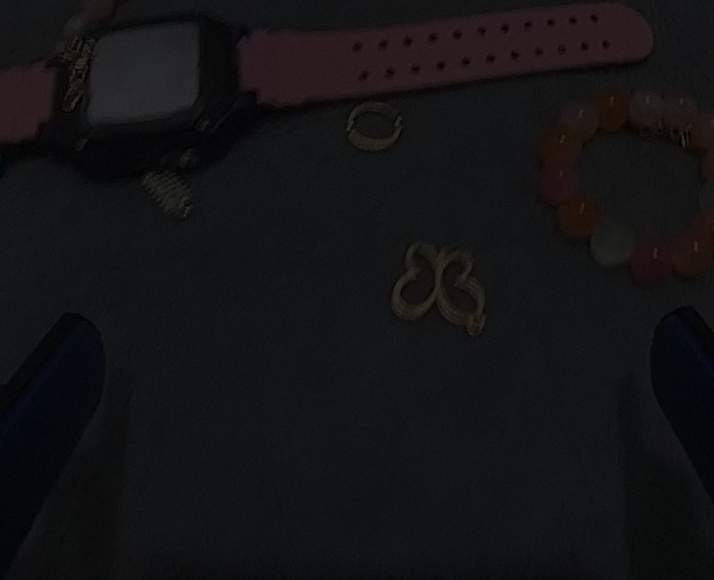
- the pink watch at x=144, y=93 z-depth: 5.9 inches
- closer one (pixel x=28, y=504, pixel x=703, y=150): pixel x=28, y=504
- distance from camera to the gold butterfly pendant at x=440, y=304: 5.6 inches
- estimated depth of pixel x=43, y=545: 5.0 inches
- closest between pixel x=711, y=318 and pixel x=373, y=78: pixel x=711, y=318
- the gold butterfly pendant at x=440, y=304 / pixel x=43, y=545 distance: 3.9 inches
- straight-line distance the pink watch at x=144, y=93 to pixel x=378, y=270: 2.7 inches
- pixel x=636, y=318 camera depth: 5.6 inches
